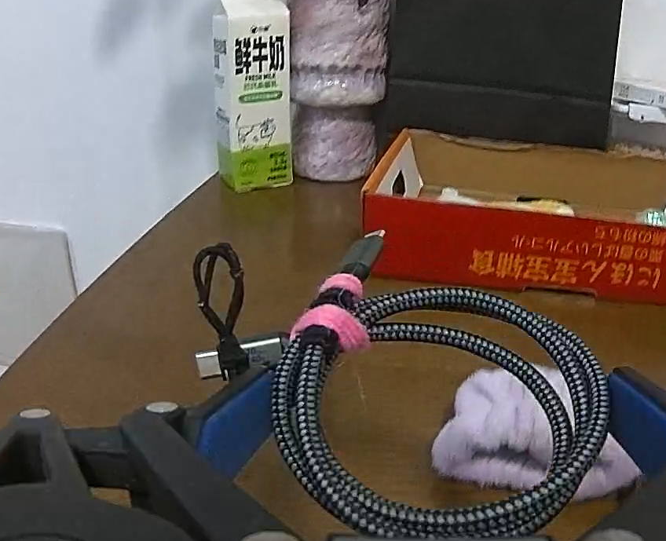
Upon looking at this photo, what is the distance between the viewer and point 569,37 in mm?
556

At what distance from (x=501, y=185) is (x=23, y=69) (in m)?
0.778

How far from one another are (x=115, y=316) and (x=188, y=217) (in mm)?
197

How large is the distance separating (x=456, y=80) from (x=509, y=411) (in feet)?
1.493

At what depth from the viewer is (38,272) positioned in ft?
3.244

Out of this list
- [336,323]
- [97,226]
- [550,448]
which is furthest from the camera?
[97,226]

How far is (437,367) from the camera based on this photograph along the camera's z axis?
1.189 feet

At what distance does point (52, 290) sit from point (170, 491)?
1051 millimetres

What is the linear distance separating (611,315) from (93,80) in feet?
2.572

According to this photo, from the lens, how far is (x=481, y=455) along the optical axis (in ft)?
0.841

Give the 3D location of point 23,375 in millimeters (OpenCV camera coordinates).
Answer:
(-210, 71, 348)

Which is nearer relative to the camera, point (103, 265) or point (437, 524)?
point (437, 524)

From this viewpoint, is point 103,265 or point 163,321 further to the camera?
point 103,265

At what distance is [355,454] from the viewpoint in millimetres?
297

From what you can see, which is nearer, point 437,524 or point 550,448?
point 437,524

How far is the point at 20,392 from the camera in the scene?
332 millimetres

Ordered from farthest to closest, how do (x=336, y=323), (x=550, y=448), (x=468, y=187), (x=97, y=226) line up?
1. (x=97, y=226)
2. (x=468, y=187)
3. (x=550, y=448)
4. (x=336, y=323)

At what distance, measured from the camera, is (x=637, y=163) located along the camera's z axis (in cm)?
57.4

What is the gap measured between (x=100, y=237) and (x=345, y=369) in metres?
0.710

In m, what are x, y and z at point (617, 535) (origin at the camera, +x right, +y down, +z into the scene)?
(0.033, 0.033, 0.060)

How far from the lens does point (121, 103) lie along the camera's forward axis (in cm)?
82.5

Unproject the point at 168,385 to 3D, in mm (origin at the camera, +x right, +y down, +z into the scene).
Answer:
(-103, 71, 349)

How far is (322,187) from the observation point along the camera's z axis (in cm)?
66.8
